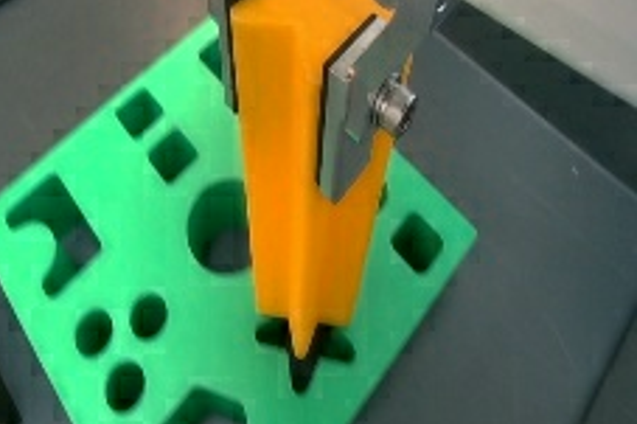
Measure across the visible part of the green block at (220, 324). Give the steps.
Real size: about 24.4 cm
Edge pixels: (15, 180), (352, 418)
Apparent size = sqrt((352 - 15)^2 + (418 - 180)^2) = 413 px
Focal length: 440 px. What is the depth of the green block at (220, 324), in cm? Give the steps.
Distance = focal length * real size / apparent size = 440 * 24.4 / 413 = 26.0 cm
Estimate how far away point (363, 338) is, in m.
0.25
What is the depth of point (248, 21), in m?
0.13
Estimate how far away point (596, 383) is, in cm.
28.9
